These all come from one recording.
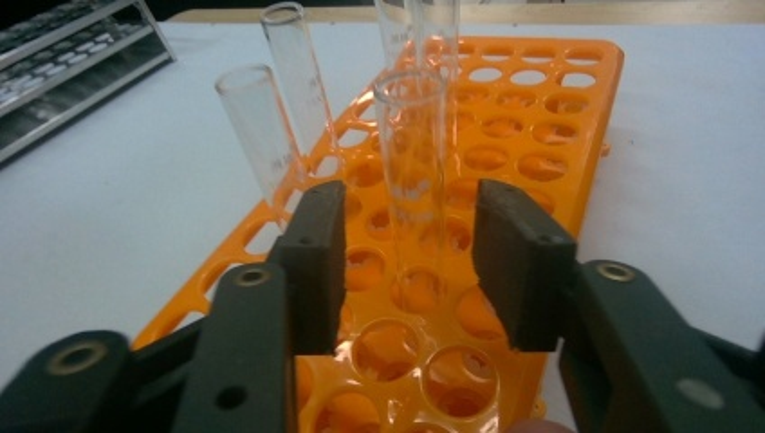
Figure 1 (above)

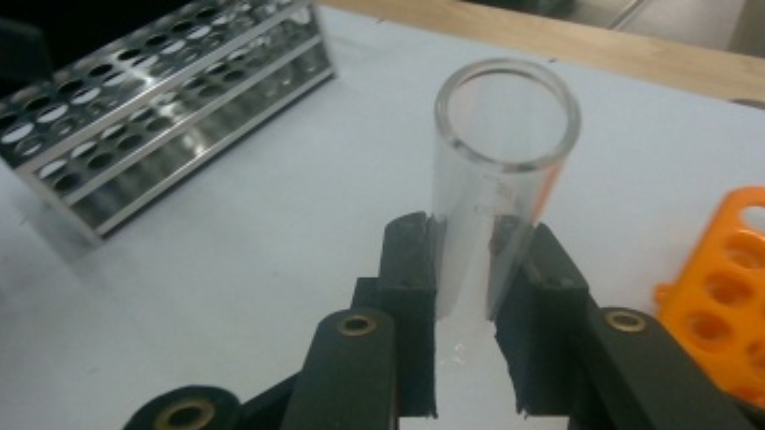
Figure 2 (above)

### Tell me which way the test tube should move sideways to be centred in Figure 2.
left

